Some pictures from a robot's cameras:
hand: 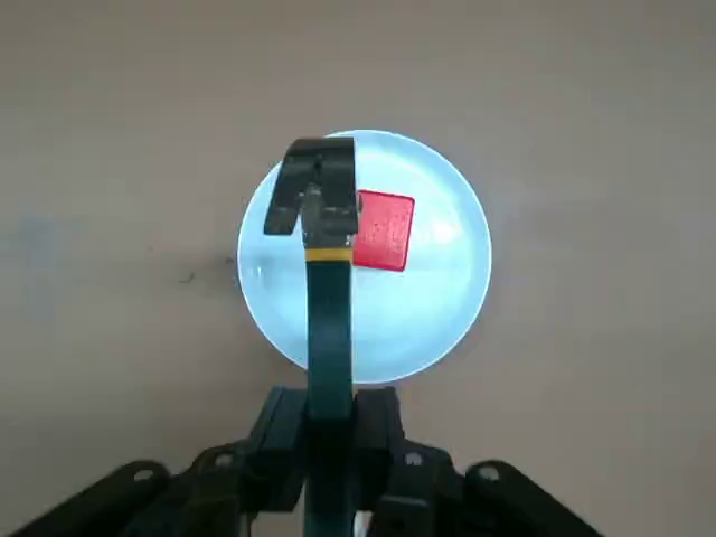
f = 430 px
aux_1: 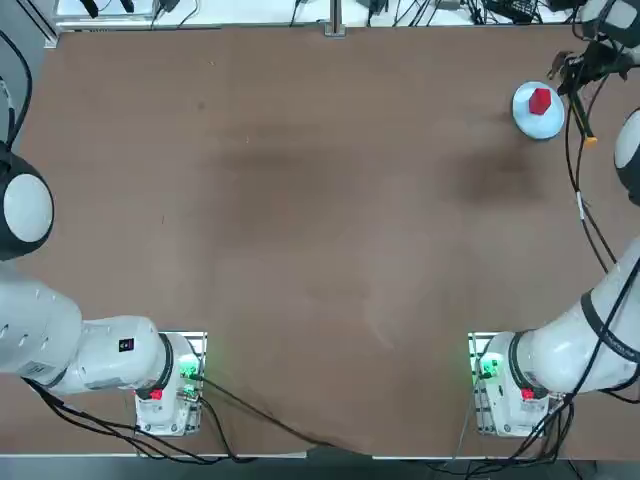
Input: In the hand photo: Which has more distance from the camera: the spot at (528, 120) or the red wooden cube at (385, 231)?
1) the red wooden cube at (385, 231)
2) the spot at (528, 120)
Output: 2) the spot at (528, 120)
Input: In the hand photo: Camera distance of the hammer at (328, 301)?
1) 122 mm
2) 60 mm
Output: 1) 122 mm
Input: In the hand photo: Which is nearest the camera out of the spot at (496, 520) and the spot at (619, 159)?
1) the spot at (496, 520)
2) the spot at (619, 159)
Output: 1) the spot at (496, 520)
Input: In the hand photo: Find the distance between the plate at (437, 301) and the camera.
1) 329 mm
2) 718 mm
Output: 1) 329 mm
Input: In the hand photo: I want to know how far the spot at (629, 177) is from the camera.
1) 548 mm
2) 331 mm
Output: 2) 331 mm
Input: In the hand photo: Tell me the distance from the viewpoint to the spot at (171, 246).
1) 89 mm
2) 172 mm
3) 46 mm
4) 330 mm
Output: 4) 330 mm
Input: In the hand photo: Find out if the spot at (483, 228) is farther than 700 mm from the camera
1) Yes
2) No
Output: 2) No
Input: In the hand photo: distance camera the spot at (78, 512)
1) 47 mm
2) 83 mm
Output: 2) 83 mm
